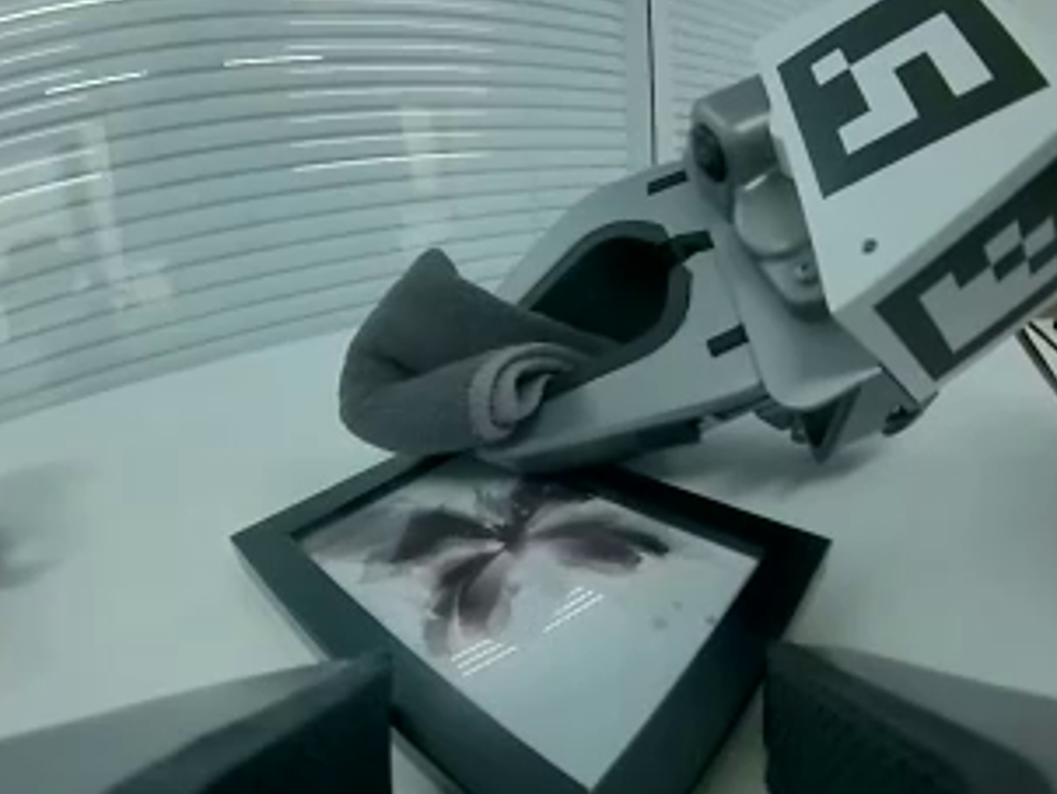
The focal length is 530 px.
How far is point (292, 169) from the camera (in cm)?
41.0
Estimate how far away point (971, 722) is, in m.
0.046
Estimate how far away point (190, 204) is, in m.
0.369
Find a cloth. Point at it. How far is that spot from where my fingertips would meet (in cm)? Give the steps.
Where the fingertips would meet: at (603, 633), depth ≈ 11.0 cm
Cloth: at (449, 369), depth ≈ 14.8 cm
Forward = object depth − fingertip depth = 14.8 − 11.0 = 3.8 cm
Right of the fingertips ≈ -4.2 cm
Down from the fingertips ≈ -6.0 cm
Straight-line distance = √(forward² + right² + down²) = √(3.8² + (-4.2)² + (-6.0)²) = 8.3 cm
